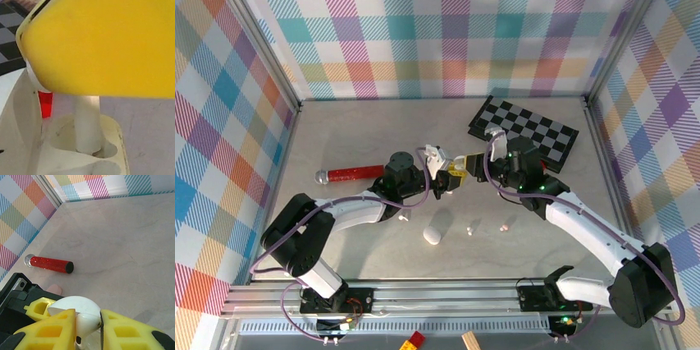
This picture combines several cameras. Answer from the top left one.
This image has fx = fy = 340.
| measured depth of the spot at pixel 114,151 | 7.7cm |
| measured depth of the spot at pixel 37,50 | 6.8cm |
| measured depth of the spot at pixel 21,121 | 7.4cm |
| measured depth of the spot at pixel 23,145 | 7.3cm |
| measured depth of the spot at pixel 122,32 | 5.9cm |
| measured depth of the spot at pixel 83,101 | 7.7cm |
